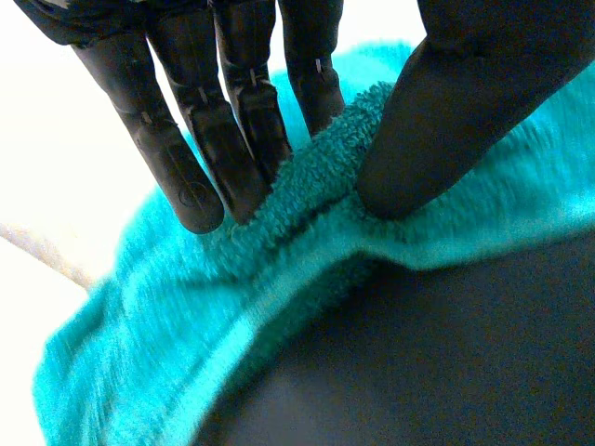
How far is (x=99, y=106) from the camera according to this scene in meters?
0.43

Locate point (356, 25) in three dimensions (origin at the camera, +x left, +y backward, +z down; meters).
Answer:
(-0.081, -0.508, -0.281)

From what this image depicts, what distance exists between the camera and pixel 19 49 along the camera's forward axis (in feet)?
1.30

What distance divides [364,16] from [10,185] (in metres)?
0.50

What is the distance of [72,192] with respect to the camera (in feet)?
1.42

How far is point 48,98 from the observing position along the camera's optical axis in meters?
0.41

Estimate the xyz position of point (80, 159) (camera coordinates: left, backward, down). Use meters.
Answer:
(0.259, -0.430, -0.080)

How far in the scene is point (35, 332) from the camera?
37.7cm

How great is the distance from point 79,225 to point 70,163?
7.5 cm

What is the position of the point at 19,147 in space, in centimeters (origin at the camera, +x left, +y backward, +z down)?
(31.7, -41.0, -9.0)

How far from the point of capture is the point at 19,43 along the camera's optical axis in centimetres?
39.4

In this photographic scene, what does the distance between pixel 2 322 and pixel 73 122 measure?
229 millimetres

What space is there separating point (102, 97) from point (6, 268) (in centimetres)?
21.7

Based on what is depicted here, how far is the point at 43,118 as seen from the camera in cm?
41.2

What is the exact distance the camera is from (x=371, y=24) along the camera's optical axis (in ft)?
1.68

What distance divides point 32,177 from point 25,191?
0.02 meters

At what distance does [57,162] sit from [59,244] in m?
0.10

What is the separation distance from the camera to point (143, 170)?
17.86 inches
